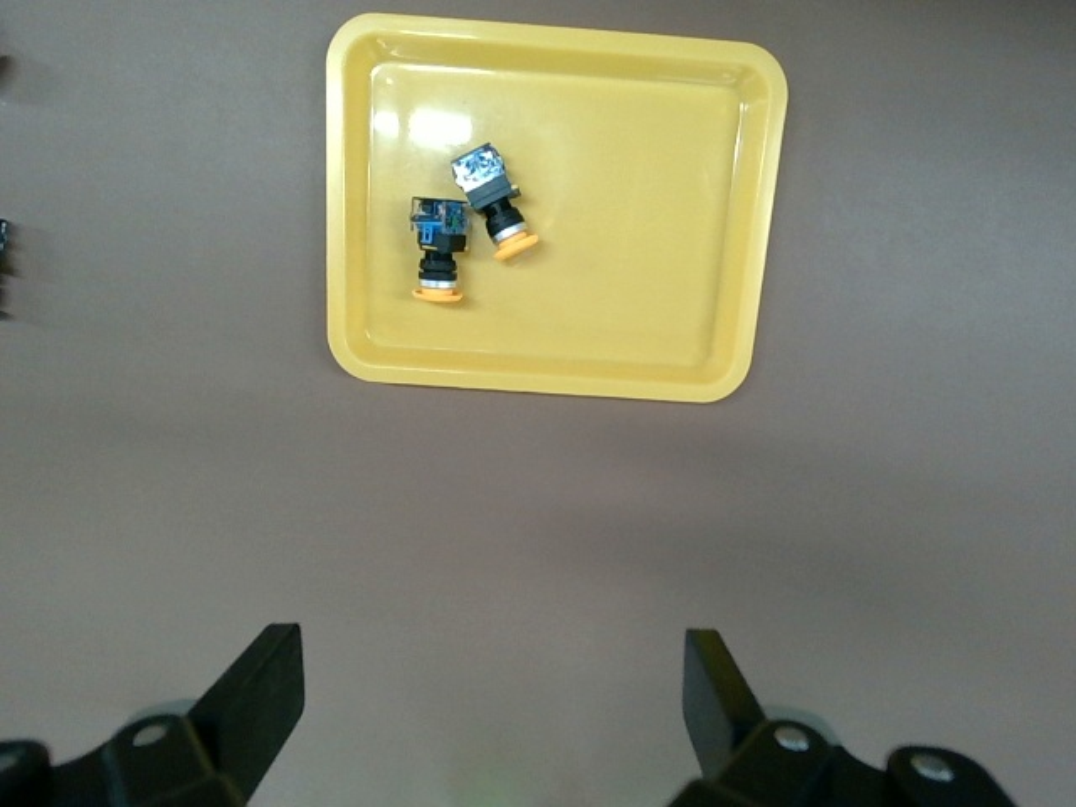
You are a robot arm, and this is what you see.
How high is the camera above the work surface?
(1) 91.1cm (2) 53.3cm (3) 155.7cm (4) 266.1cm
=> 2
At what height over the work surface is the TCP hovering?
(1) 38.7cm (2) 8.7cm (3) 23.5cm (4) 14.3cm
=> 1
